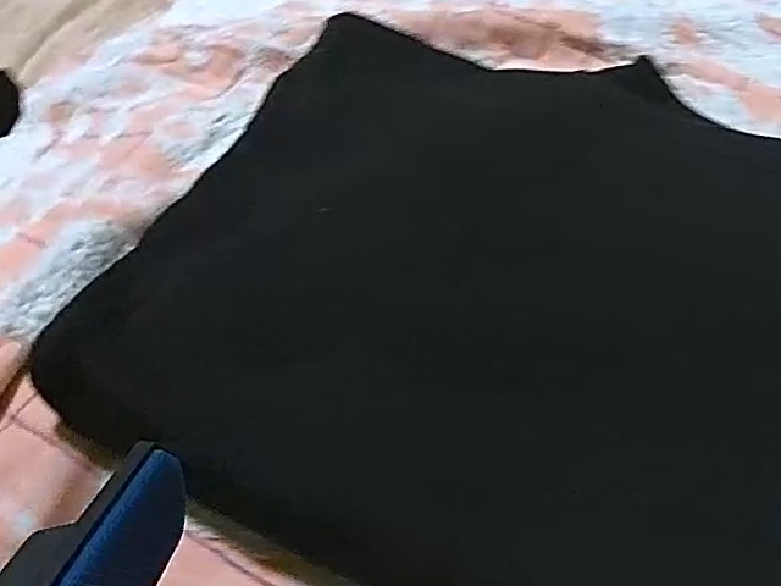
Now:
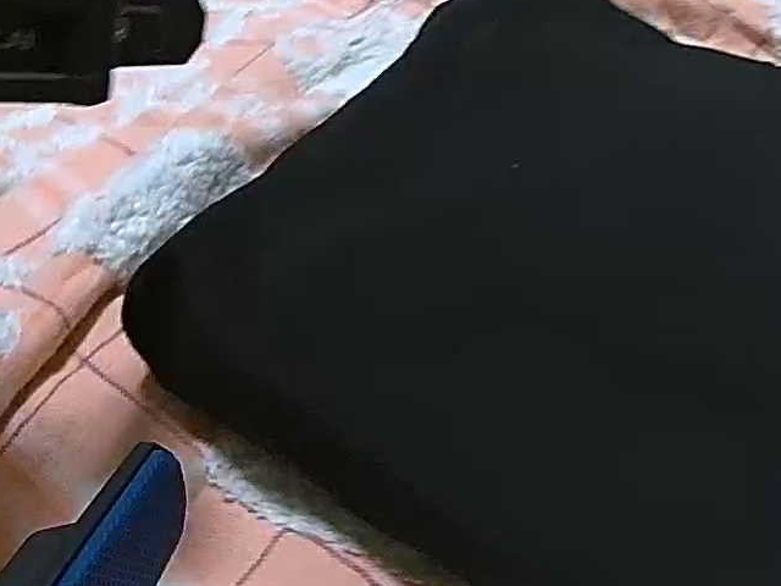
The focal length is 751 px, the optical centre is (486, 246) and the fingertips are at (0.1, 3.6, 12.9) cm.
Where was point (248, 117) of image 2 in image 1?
[129, 201]
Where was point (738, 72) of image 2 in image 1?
[549, 85]
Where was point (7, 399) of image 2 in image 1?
out of view
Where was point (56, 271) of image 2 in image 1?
out of view
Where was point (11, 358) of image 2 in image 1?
out of view
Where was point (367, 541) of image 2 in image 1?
[225, 530]
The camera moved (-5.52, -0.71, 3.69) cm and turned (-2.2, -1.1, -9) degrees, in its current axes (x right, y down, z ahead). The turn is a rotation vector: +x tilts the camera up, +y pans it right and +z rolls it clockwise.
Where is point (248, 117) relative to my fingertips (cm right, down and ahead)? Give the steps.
In image 1: (129, 201)
Lens distortion: too large to triangulate
Estimated depth ≈ 26.4 cm
Right of the camera ≈ -8.8 cm
Down from the camera ≈ -4.7 cm
From the fingertips = (right, down, depth) − fingertips = (-8.8, -4.7, 26.4) − (0.1, 3.6, 12.9) = (-8.9, -8.3, 13.5) cm
Would closing now pinch that exact spot? no
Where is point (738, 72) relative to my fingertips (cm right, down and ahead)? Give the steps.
In image 1: (549, 85)
Lens distortion: too large to triangulate
Estimated depth ≈ 27.4 cm
Right of the camera ≈ 9.8 cm
Down from the camera ≈ -6.7 cm
From the fingertips = (right, down, depth) − fingertips = (9.8, -6.7, 27.4) − (0.1, 3.6, 12.9) = (9.7, -10.3, 14.5) cm
Would closing now pinch that exact spot? no
